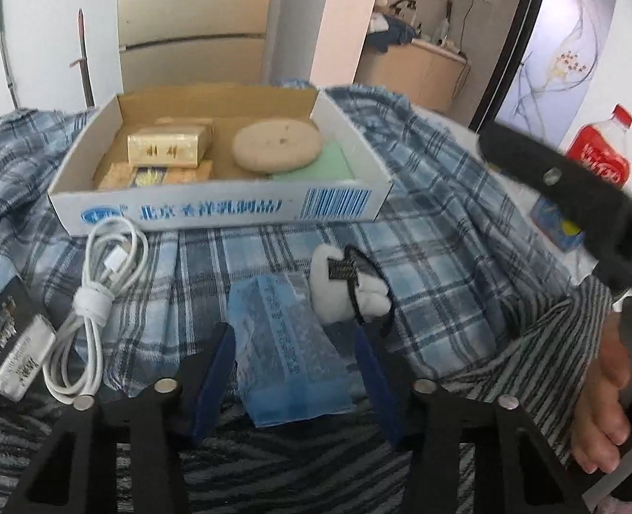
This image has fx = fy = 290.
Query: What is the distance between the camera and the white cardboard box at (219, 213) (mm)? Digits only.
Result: 181
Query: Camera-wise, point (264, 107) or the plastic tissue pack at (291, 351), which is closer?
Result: plastic tissue pack at (291, 351)
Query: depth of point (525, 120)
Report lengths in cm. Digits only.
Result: 136.3
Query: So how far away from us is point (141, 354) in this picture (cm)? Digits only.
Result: 12.4
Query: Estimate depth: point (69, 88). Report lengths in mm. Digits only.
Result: 872
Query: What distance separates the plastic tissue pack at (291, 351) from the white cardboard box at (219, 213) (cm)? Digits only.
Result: 10.8
